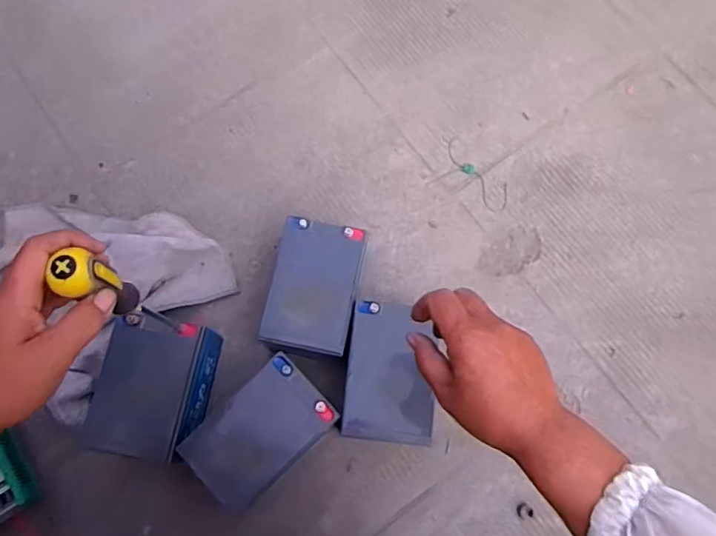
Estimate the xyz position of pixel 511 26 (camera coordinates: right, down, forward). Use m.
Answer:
(0.228, -0.359, 0.810)

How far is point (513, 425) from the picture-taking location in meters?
0.36

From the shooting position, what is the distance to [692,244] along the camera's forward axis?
72.3cm

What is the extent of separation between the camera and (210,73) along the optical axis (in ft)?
2.57

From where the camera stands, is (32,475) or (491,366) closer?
(491,366)

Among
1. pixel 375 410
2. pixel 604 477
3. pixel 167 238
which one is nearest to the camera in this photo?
pixel 604 477

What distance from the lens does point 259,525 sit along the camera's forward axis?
0.62 m

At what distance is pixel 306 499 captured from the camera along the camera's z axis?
24.88 inches

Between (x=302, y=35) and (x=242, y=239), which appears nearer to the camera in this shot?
(x=242, y=239)

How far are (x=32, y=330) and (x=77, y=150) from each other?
0.48m

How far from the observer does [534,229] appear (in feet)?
2.41

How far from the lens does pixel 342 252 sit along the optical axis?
0.62 metres

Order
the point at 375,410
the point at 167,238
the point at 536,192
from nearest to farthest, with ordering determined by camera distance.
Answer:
the point at 375,410 < the point at 167,238 < the point at 536,192

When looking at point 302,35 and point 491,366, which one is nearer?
point 491,366

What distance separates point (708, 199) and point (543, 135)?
0.23 m

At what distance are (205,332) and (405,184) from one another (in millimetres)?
332

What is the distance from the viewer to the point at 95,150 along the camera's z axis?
74.5 cm

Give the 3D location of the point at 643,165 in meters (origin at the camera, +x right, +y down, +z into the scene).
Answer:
(0.396, -0.142, 0.756)

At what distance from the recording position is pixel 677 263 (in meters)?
0.71

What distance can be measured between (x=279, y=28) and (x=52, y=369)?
0.63 meters

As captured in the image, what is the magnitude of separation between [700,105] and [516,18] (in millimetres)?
291

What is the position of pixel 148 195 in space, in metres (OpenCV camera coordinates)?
(-0.282, -0.097, 0.734)

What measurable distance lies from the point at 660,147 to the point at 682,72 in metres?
0.13
